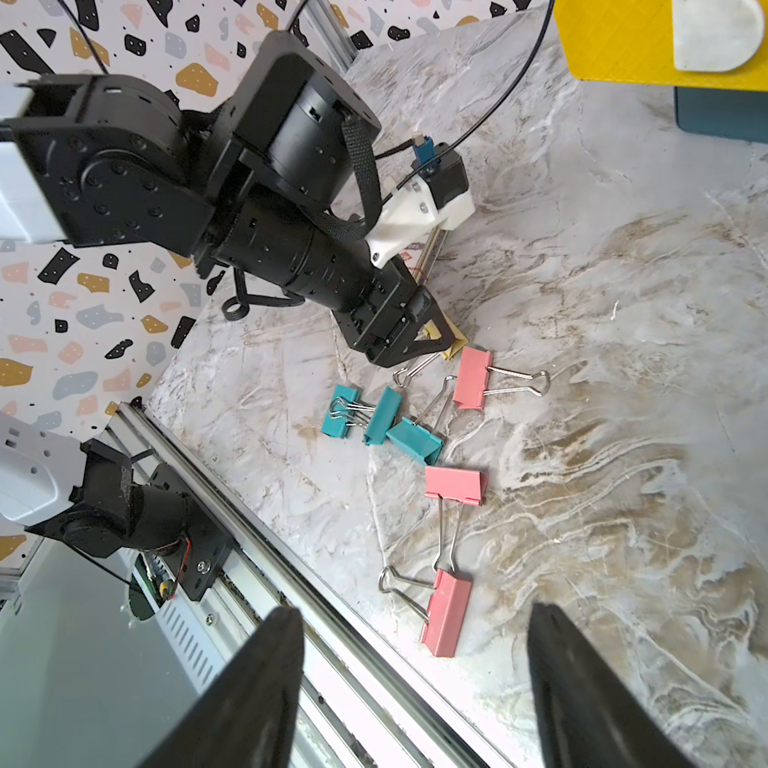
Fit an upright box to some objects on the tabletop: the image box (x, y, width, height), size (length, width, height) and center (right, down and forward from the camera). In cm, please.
pink binder clip: [420, 570, 53, 88]; [5.0, 2.7, 1.9]; [4.5, 15.7, 31.5] cm
pink binder clip: [426, 466, 58, 40]; [4.7, 2.3, 1.6]; [6.0, 7.8, 35.0] cm
teal binder clip: [387, 418, 56, 47]; [5.0, 2.5, 1.6]; [3.0, 4.8, 38.8] cm

